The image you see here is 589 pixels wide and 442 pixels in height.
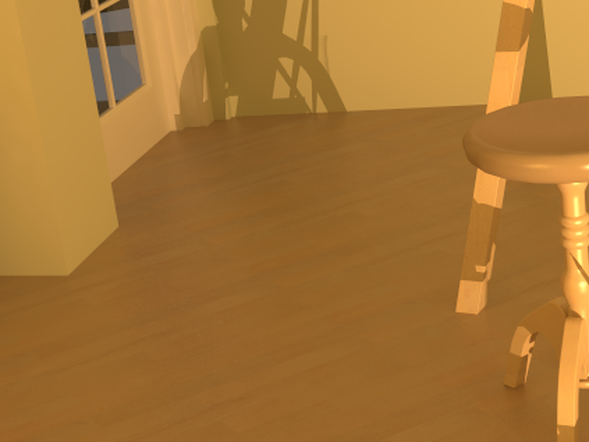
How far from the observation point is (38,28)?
307 centimetres

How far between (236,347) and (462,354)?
1.61 ft

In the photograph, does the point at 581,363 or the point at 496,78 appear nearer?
the point at 581,363

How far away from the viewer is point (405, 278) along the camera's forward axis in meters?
2.94

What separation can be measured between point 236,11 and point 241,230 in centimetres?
121

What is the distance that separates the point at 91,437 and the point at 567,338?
0.93 metres

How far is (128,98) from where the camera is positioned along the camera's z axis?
4.07 metres

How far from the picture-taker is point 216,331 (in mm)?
2795

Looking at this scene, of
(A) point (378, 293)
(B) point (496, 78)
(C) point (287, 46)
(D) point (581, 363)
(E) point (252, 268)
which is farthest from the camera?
(C) point (287, 46)

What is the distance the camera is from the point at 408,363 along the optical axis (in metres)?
2.55

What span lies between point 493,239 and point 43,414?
1.02m

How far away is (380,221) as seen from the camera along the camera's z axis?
331 cm

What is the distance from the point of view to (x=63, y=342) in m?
2.84

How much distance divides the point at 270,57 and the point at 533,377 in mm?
2165

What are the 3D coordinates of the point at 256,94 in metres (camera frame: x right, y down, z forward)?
(-0.14, -0.45, 4.40)

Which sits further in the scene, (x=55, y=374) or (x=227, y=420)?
(x=55, y=374)

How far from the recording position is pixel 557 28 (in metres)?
4.04

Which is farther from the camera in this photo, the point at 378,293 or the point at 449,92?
the point at 449,92

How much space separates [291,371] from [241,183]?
126cm

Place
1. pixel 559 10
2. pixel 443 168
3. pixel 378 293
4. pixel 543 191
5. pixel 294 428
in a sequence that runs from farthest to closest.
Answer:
1. pixel 559 10
2. pixel 443 168
3. pixel 543 191
4. pixel 378 293
5. pixel 294 428

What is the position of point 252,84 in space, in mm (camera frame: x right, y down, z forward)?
(-150, -488, 4396)

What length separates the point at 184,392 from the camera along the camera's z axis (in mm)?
2540

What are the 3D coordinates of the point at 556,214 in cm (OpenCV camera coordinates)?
(67, -2, 320)
